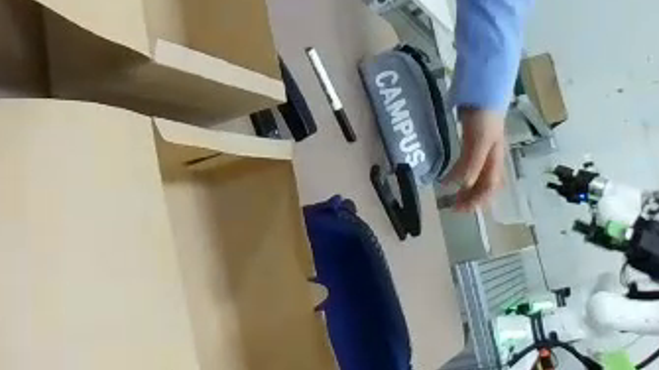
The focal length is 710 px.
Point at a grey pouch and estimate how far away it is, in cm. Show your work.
Pixel: (400, 85)
Endpoints: (389, 49), (434, 179)
Size in the image = √((434 - 389)² + (179 - 49)²) = 138 px
Real size ≈ 21.2 cm
Depth = focal length · real size / size in the image = 710 · 21.2 / 138 = 109.1 cm
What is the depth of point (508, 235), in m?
2.287
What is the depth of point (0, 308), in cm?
27.4
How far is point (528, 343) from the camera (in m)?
2.067
